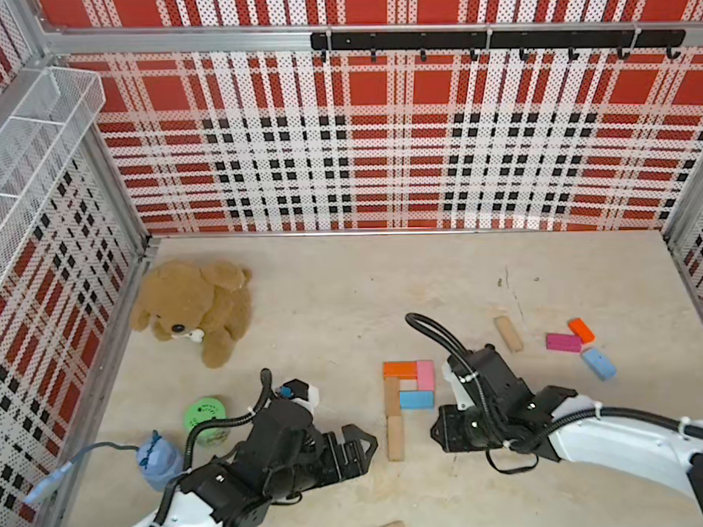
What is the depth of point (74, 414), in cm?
101.9
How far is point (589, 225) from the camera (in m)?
1.25
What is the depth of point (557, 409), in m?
0.64
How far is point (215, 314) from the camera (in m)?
0.99
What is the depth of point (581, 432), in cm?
59.0
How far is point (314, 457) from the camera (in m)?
0.73
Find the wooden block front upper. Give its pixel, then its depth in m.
(396, 423), 0.949 m
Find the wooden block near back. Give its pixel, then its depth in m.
(513, 339), 1.056 m
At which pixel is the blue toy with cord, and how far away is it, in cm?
(45, 485), 69.9 cm
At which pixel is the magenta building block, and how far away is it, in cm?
(552, 339), 105.8 cm
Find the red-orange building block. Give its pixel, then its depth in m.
(577, 325), 1.075 m
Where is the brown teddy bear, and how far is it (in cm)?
(209, 305), 95.7 cm
